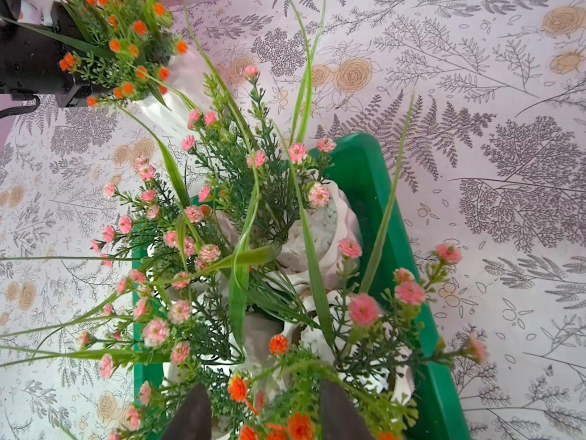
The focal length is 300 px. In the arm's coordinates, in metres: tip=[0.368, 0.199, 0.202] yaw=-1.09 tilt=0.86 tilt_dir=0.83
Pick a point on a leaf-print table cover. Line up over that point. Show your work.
Leaf-print table cover: at (546, 69)
Where the gripper would land: (344, 367)
Offset right in the image ≈ 0.188 m
Offset up in the image ≈ 0.226 m
Image right, in the arm's axes = (cos(yaw), sin(yaw)) = (cos(-1.09), sin(-1.09)) = (0.462, -0.887)
Image up, in the arm's axes = (-sin(yaw), cos(yaw)) = (0.887, 0.462)
Move = offset right · image right + offset up · image up = 0.188 · (0.462, -0.887) + 0.226 · (0.887, 0.462) = (0.287, -0.062) m
Goal = tip + move = (0.368, 0.199) + (0.287, -0.062) = (0.655, 0.137) m
Length of the move = √(0.287² + (-0.062)²) = 0.294 m
Lined up before moving (within 0.02 m)? 0.294 ≥ 0.02, so no
